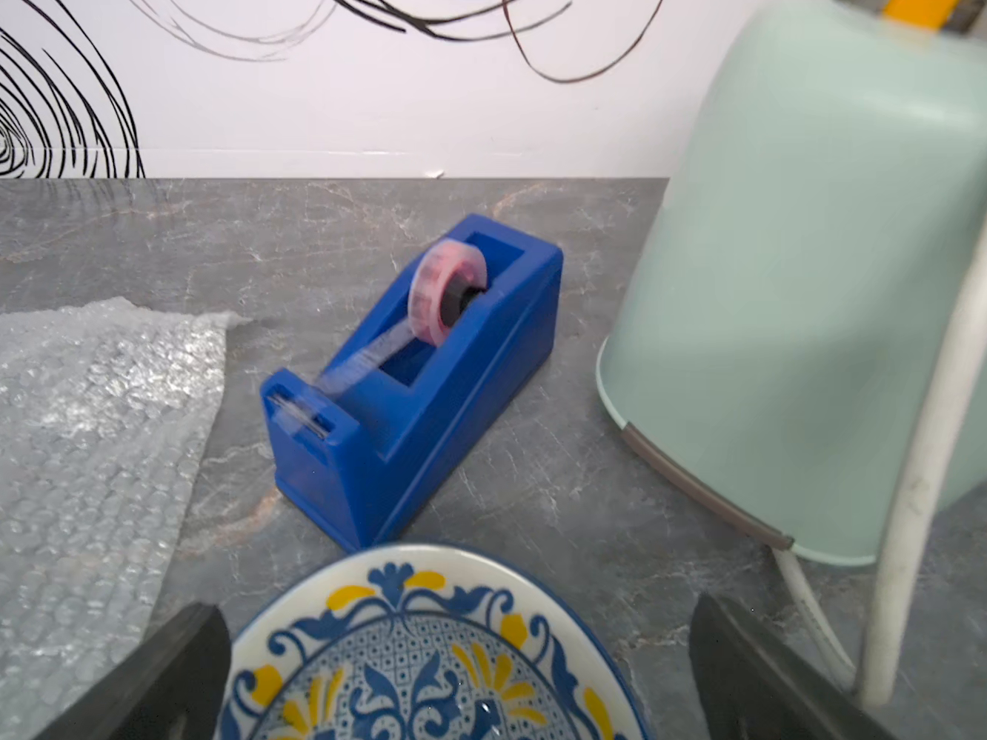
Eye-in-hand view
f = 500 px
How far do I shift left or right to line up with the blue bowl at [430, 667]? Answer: 10 millimetres to the left.
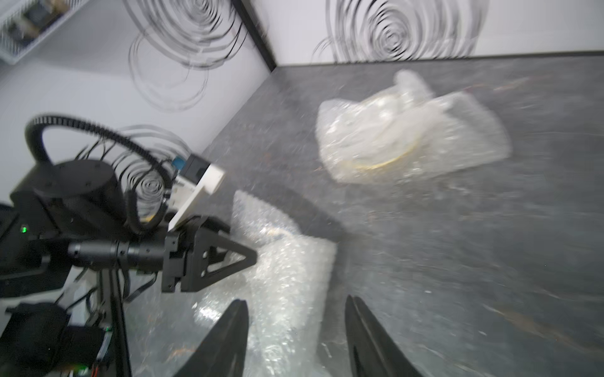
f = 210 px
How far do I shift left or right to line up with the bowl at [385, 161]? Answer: 106 millimetres to the right.
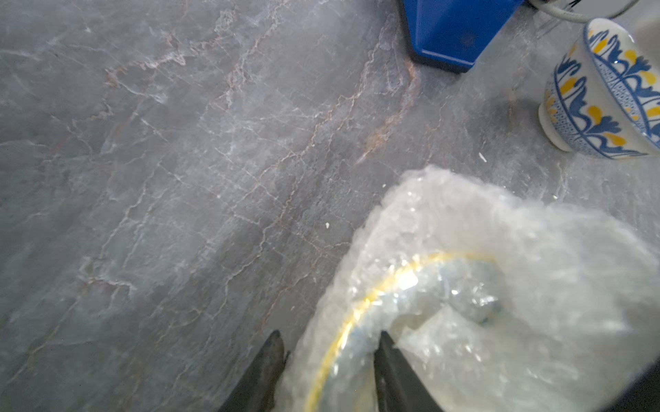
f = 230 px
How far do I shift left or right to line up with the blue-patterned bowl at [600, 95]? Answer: 193 millimetres to the right.
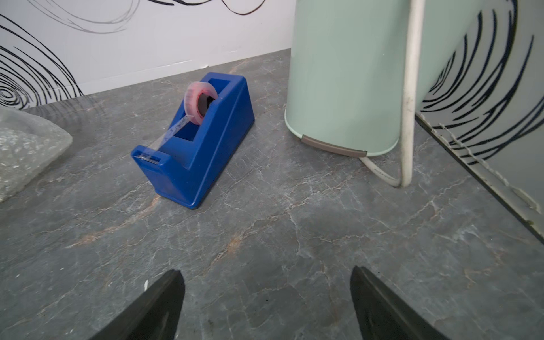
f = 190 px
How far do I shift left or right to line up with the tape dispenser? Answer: 78 millimetres to the left.
